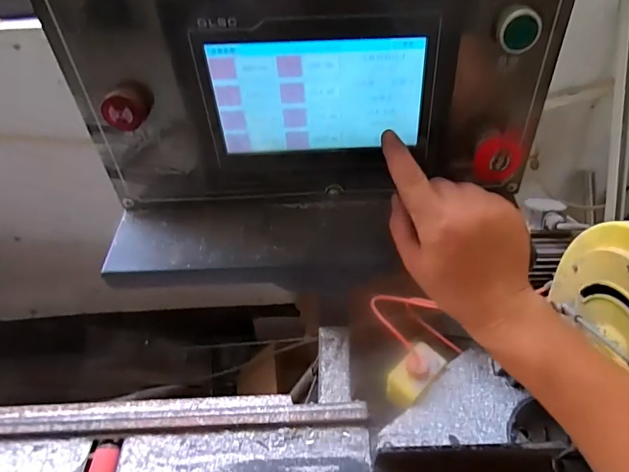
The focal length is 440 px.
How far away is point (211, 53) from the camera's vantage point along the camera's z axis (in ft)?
0.990

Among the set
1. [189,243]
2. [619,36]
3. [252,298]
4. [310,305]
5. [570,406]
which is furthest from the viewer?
[252,298]

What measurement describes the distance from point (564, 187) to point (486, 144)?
75.5 centimetres

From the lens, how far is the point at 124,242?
1.266 feet

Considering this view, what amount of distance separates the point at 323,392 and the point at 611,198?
2.110 feet

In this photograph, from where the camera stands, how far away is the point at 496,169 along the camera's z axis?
13.32 inches

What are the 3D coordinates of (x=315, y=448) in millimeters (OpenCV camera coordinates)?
(4, 342, 729)

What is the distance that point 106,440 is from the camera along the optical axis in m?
0.768

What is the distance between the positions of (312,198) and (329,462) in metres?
0.506

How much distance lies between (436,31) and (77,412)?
845 mm

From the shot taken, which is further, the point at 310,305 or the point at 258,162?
the point at 310,305

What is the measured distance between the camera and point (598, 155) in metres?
0.919

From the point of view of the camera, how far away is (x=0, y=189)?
1166 millimetres

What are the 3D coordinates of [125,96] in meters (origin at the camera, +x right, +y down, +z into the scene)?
(-0.132, -0.100, 0.317)

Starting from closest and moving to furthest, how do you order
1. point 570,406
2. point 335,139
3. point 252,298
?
point 570,406 < point 335,139 < point 252,298

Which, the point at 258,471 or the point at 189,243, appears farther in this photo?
the point at 258,471

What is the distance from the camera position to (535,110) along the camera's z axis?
333 millimetres

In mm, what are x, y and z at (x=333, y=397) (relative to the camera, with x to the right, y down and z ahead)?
(38, 288, 803)

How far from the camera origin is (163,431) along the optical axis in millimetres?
763

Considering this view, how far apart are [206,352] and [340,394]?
2.722 feet

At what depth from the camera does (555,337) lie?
281 millimetres

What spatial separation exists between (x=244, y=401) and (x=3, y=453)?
387mm
